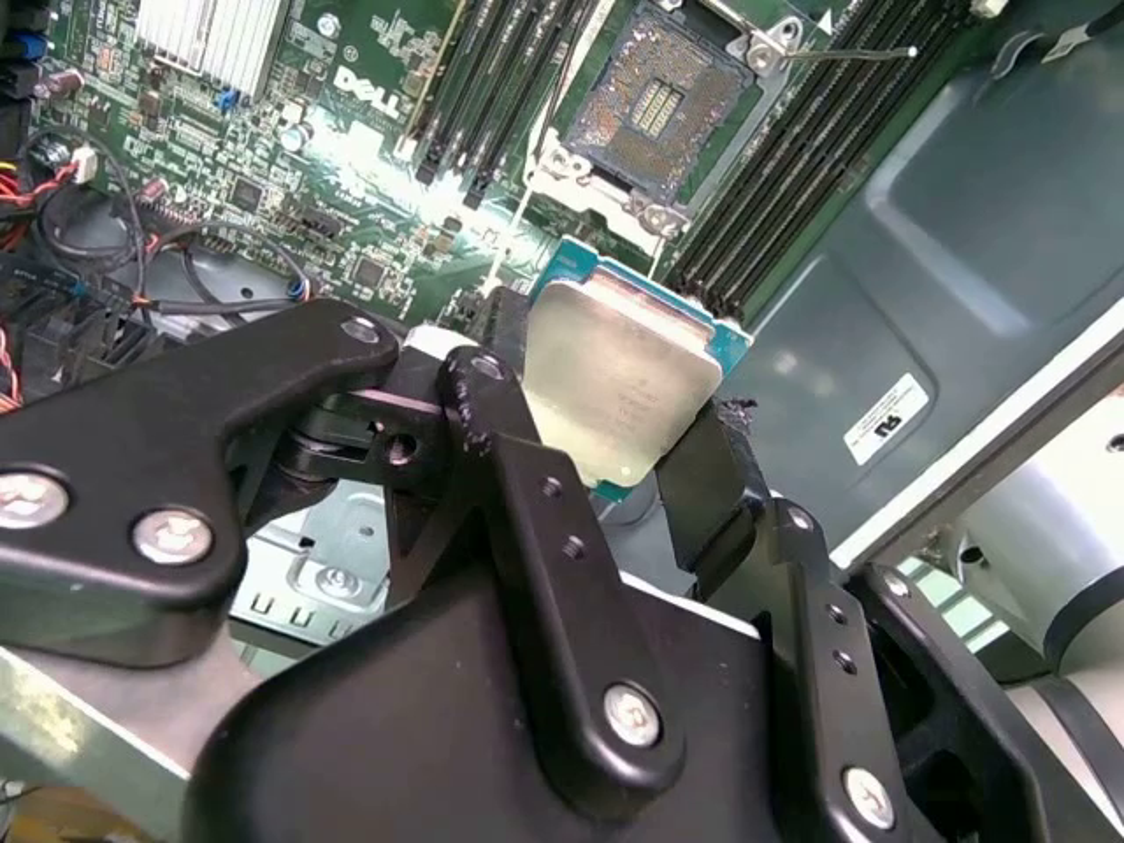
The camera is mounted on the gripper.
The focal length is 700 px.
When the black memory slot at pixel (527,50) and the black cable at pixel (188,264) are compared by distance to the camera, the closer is the black memory slot.
